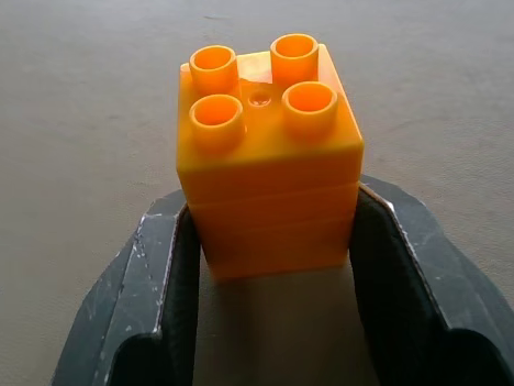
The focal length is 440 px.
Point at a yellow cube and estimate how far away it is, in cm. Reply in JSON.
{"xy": [268, 166], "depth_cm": 7.6}
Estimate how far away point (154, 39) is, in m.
0.196
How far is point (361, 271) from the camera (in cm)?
9.5
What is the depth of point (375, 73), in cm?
15.5
